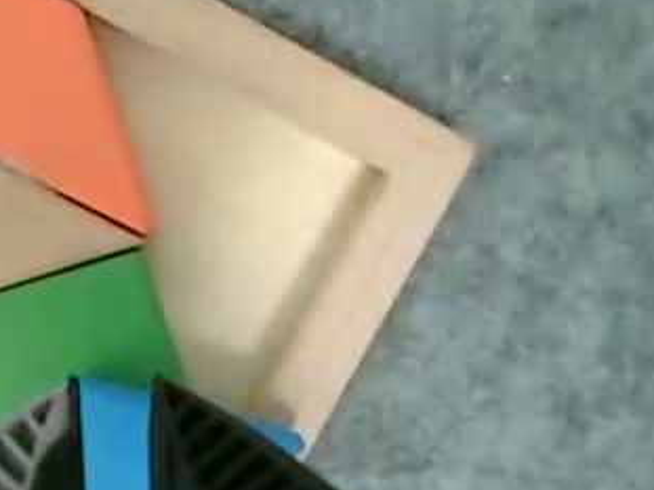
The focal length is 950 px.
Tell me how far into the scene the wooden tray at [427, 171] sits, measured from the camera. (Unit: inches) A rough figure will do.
It's roughly 6 inches from the lens.

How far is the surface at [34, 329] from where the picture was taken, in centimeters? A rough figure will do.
14 centimeters from the camera.

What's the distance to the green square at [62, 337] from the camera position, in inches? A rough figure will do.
About 5 inches.

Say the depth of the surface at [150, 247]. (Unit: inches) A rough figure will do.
6 inches or so.

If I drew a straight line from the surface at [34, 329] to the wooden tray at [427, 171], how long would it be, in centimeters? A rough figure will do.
That's roughly 6 centimeters.

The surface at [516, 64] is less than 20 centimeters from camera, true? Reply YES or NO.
YES

